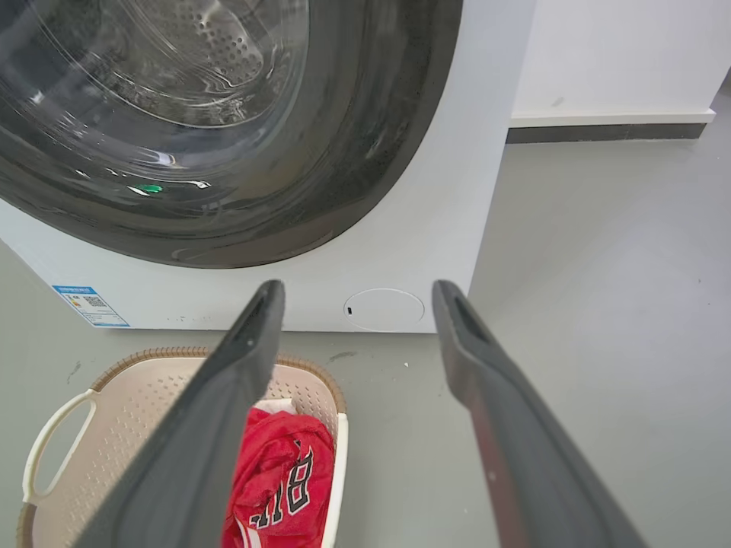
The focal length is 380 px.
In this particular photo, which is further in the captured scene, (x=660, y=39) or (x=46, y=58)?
(x=660, y=39)

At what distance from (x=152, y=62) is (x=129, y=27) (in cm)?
3.2

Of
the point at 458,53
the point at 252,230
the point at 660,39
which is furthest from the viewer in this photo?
the point at 660,39

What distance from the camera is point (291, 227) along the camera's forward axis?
37.9 cm

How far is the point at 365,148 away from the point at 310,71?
0.070 metres

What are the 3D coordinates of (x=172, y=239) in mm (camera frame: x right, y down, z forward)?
(-216, -39, 408)

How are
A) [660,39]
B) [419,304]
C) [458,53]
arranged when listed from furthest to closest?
1. [660,39]
2. [419,304]
3. [458,53]

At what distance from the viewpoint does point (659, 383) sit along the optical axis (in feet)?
1.812

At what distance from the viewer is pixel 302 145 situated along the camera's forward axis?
0.326 m

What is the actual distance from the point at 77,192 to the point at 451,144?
14.99 inches

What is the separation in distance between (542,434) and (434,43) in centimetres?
24.3

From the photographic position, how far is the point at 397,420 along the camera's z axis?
53.9cm

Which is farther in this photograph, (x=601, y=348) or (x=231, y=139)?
(x=601, y=348)

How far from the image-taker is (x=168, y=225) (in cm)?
39.8

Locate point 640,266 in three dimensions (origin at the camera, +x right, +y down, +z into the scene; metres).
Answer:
(0.504, -0.014, 0.699)

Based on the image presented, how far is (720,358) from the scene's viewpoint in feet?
1.868

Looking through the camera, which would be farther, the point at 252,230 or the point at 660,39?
the point at 660,39

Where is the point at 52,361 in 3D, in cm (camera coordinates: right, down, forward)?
(-56.4, 15.8, 64.0)

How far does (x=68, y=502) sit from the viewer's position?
1.240ft

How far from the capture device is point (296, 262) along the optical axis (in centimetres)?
47.9

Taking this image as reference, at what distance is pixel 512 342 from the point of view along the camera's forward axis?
61.2cm

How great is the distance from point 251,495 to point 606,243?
749 mm

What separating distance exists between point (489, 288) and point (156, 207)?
547mm
